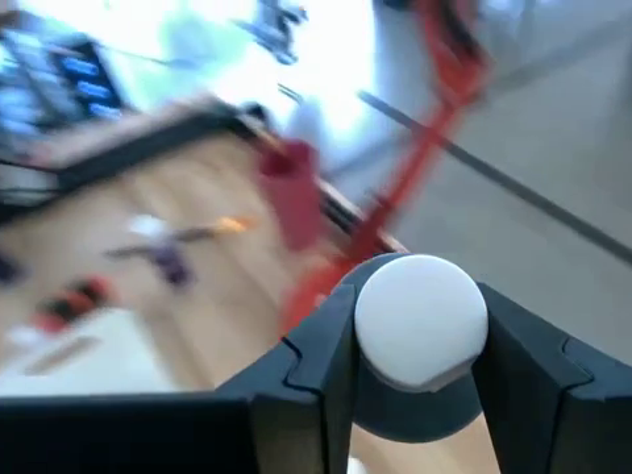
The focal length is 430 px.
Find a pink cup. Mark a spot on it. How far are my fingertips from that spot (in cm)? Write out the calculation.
Where the fingertips would meet: pixel (422, 305), depth ≈ 10.9 cm
Pink cup: pixel (296, 162), depth ≈ 50.4 cm
Ahead = object depth - fingertip depth = 50.4 - 10.9 = 39.5 cm
Right of the fingertips ≈ -10.9 cm
Down from the fingertips ≈ -10.1 cm
Total distance = sqrt(ahead^2 + right^2 + down^2) = sqrt(39.5^2 + (-10.9)^2 + (-10.1)^2) = 42.2 cm
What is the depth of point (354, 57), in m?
2.816
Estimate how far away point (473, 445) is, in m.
0.387
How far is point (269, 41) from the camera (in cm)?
235.0
